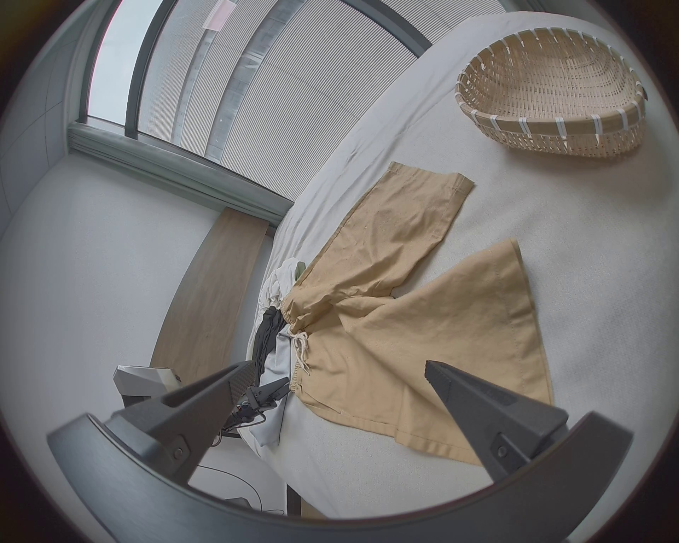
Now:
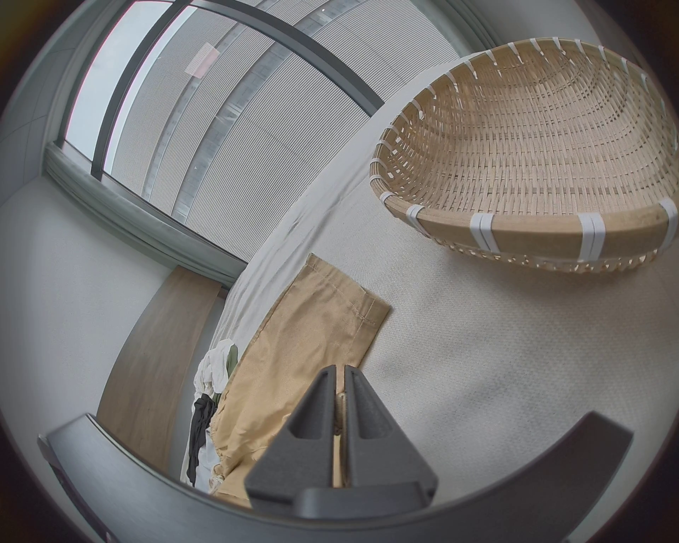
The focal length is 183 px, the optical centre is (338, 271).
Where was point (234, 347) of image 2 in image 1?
[301, 262]
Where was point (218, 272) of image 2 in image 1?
[266, 210]
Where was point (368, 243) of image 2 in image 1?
[443, 155]
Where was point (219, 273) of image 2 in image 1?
[267, 212]
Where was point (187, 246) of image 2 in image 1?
[235, 188]
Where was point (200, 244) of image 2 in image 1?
[248, 185]
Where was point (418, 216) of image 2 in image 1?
[495, 119]
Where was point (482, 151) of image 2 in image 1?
[527, 98]
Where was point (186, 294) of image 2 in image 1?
[237, 232]
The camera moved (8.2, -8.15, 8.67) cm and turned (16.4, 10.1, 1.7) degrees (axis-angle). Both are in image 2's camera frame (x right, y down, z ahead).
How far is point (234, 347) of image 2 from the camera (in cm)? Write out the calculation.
Same point in image 1: (301, 262)
Lens distortion: too large to triangulate
Depth by eye ≈ 48.5 cm
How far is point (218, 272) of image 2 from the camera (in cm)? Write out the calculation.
Same point in image 1: (266, 210)
Lens distortion: too large to triangulate
Depth by eye ≈ 121.9 cm
